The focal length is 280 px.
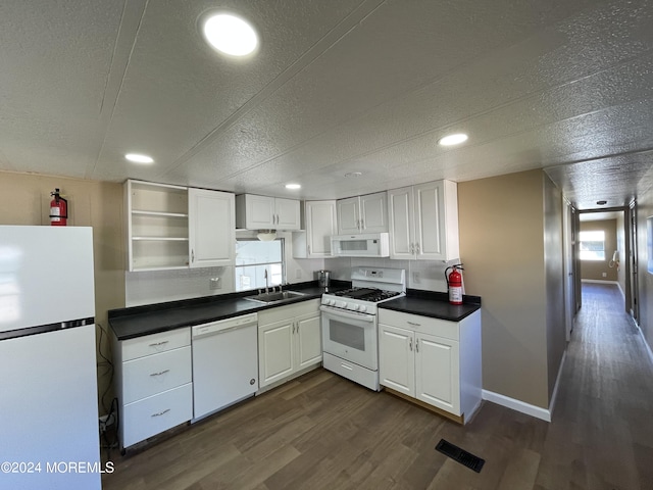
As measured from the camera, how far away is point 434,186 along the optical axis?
9.45 feet

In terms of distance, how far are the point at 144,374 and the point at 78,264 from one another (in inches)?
39.0

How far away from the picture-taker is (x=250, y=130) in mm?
1506

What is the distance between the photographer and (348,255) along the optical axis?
3625mm

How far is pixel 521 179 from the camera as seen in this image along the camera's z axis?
257 centimetres

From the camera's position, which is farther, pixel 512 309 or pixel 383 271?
pixel 383 271

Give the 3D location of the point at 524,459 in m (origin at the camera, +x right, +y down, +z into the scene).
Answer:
(1.45, 1.57, 2.05)

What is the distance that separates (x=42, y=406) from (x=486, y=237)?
3614mm

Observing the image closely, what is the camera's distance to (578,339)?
14.7ft

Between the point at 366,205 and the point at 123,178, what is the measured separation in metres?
2.55

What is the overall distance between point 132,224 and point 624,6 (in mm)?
3294

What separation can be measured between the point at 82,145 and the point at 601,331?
722 cm

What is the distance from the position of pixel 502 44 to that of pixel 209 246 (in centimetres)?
282

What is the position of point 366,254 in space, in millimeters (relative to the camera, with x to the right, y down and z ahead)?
(490, 118, 3402)

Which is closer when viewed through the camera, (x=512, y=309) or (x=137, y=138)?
(x=137, y=138)

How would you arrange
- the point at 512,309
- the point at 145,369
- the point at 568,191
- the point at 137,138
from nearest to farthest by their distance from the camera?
the point at 137,138 < the point at 145,369 < the point at 512,309 < the point at 568,191

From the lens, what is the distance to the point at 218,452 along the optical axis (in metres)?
2.18

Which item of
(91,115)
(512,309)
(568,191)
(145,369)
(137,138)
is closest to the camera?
(91,115)

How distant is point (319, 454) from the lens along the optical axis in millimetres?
2154

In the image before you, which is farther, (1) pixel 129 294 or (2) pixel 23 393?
(1) pixel 129 294

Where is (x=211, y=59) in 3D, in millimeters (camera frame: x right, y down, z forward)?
(-379, -612, 925)

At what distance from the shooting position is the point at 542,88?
1.14 metres

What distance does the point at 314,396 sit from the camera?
2.96 m
